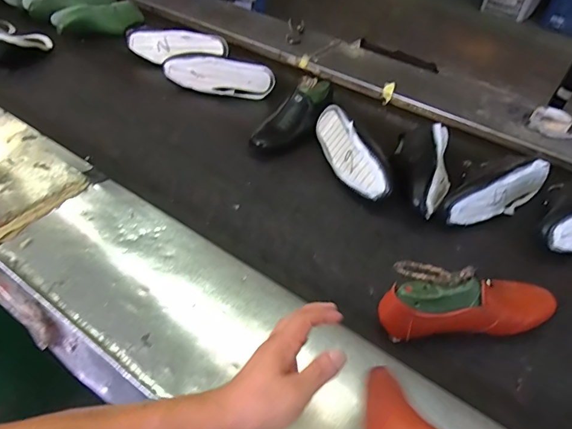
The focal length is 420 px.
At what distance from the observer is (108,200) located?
0.704 meters

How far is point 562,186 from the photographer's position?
849 millimetres

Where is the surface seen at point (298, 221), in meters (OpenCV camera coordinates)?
(0.021, 0.013, 0.773)

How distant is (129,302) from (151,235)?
0.125 meters

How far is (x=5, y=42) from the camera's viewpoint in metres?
1.095

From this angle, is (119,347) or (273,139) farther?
(273,139)

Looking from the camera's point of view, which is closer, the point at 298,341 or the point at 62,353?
the point at 298,341

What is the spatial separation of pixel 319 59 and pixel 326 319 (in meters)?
0.980

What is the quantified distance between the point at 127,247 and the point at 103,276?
0.063 m

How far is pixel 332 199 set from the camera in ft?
2.695

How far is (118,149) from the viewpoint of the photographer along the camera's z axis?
876 mm

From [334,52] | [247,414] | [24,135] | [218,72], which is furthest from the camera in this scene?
[334,52]

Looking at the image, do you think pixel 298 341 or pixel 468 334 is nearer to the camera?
pixel 298 341

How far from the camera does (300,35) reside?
52.47 inches

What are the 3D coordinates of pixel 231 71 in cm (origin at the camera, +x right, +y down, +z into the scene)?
(-14.0, -36.0, 106.3)

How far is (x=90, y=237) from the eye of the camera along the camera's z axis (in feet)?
2.098

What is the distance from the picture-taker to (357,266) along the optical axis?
2.324 feet

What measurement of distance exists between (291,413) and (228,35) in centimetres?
118.3

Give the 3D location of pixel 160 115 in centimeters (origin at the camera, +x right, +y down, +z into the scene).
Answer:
(-28.6, -22.3, 94.6)

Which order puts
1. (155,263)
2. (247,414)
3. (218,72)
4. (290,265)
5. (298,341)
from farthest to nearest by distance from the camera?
1. (218,72)
2. (290,265)
3. (155,263)
4. (298,341)
5. (247,414)

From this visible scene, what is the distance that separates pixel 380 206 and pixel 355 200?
0.156 feet

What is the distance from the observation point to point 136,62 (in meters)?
1.203

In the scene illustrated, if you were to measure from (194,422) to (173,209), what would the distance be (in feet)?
1.471
